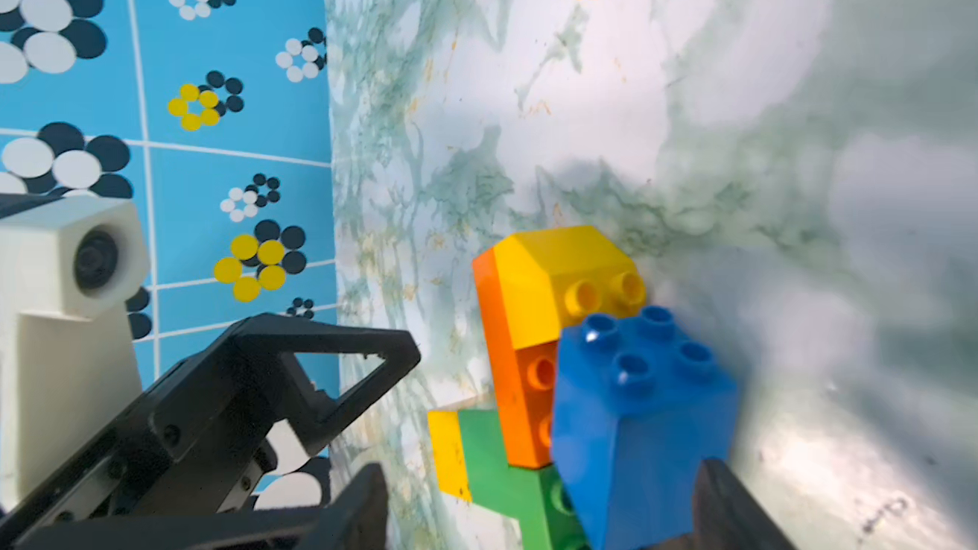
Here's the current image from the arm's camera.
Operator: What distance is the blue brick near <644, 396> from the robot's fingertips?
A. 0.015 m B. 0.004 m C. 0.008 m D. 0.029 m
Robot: D.
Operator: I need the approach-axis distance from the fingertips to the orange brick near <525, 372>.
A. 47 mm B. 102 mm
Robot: A.
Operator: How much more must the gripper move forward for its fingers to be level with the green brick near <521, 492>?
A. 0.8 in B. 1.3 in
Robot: B.
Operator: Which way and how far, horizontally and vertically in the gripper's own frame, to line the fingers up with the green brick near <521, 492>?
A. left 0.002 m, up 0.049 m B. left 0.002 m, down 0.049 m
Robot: B.
